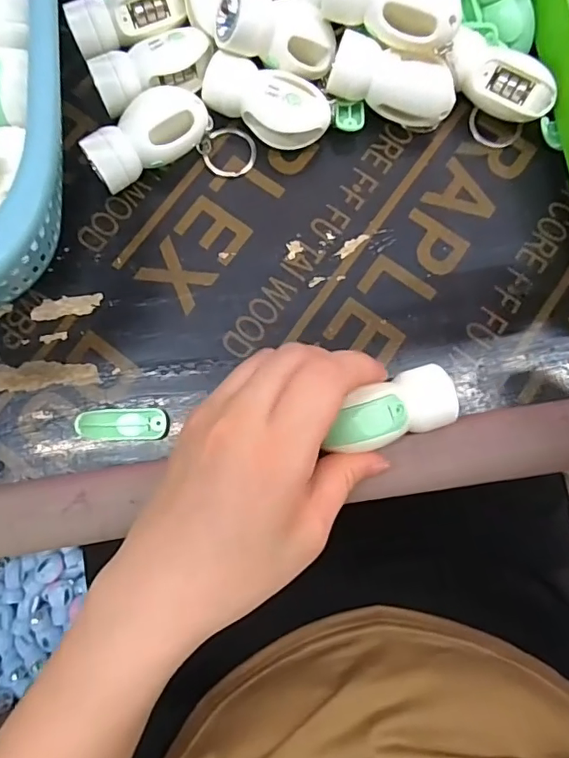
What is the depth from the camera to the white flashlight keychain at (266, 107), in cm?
27.0
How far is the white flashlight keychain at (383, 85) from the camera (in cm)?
26.9
